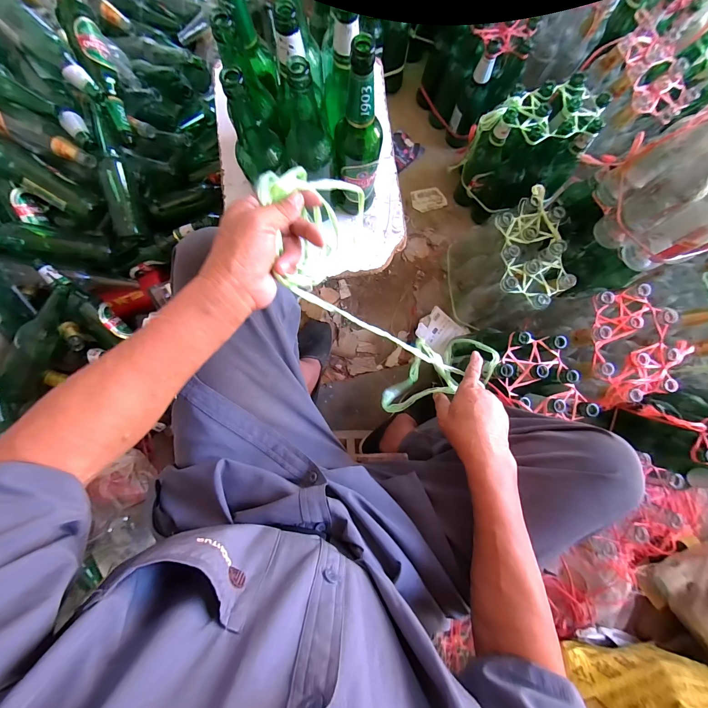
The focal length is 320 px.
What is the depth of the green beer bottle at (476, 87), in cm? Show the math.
Opposite edges: (498, 41), (451, 147)
True size ≈ 28.8 cm
Size in the image = √((498 - 451)² + (147 - 41)²) = 116 px
Distance = focal length · true size / size in the image = 320 · 28.8 / 116 = 79.4 cm
